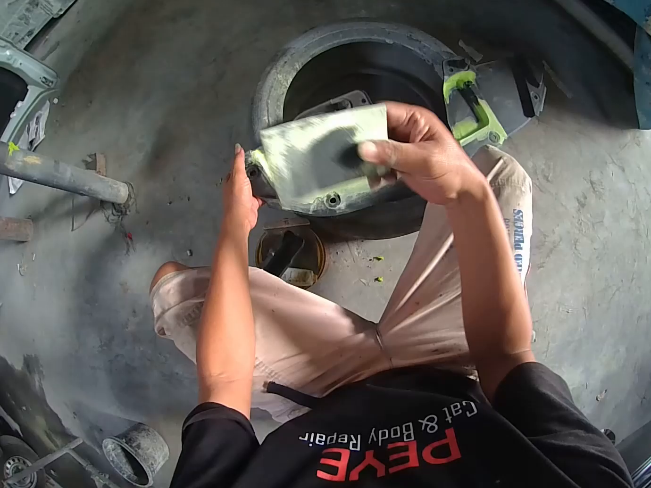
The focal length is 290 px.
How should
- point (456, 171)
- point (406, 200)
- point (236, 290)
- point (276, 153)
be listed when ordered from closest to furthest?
1. point (276, 153)
2. point (456, 171)
3. point (236, 290)
4. point (406, 200)

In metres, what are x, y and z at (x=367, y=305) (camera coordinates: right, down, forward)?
(0.112, 0.163, 0.751)

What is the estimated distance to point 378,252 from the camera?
756 mm

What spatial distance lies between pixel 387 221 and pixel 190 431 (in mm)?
489

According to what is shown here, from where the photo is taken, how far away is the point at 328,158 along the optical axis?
248mm

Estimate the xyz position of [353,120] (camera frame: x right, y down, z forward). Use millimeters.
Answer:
(24, -106, 234)

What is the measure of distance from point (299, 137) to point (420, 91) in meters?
0.69

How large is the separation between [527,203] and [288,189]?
420 millimetres

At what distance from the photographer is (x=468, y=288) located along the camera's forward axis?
1.090 feet

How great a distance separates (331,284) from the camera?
77.0 centimetres

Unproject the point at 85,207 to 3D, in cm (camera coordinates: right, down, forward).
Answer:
(-93.3, -13.4, 83.6)

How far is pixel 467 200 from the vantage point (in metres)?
0.28

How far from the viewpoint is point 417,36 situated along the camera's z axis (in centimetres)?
55.8

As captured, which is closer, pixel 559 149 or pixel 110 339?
pixel 559 149

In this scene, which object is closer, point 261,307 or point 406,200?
point 261,307

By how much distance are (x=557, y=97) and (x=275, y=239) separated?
111.5 centimetres

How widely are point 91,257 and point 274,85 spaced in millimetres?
894

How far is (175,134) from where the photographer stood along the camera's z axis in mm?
813

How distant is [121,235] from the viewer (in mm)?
820

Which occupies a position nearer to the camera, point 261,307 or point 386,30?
point 261,307

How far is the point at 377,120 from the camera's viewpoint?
24.5 centimetres

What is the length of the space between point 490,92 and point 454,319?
20.28 inches

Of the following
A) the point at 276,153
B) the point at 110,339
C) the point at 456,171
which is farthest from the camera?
the point at 110,339
